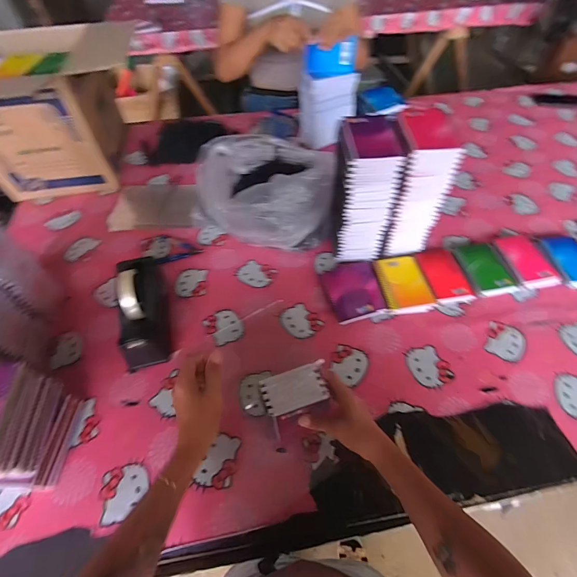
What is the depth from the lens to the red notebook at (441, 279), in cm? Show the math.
Opposite edges: (431, 249), (457, 301)
Physical size across the line of sight: about 12.9 cm
Apparent size = sqrt((457 - 431)^2 + (301 - 249)^2) = 58 px
Focal length: about 330 px
Depth = focal length * physical size / apparent size = 330 * 12.9 / 58 = 73.4 cm
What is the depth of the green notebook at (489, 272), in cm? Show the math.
Opposite edges: (470, 243), (502, 294)
Physical size across the line of sight: about 13.1 cm
Apparent size = sqrt((502 - 470)^2 + (294 - 243)^2) = 60 px
Depth = focal length * physical size / apparent size = 330 * 13.1 / 60 = 72.0 cm
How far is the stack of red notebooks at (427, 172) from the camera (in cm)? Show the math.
Opposite edges: (433, 106), (416, 252)
Physical size across the line of sight: about 31.0 cm
Apparent size = sqrt((433 - 416)^2 + (252 - 106)^2) = 147 px
Depth = focal length * physical size / apparent size = 330 * 31.0 / 147 = 69.6 cm
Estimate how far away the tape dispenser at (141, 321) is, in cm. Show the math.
Opposite edges: (138, 258), (147, 367)
Physical size across the line of sight: about 21.4 cm
Apparent size = sqrt((147 - 138)^2 + (367 - 258)^2) = 109 px
Depth = focal length * physical size / apparent size = 330 * 21.4 / 109 = 64.8 cm
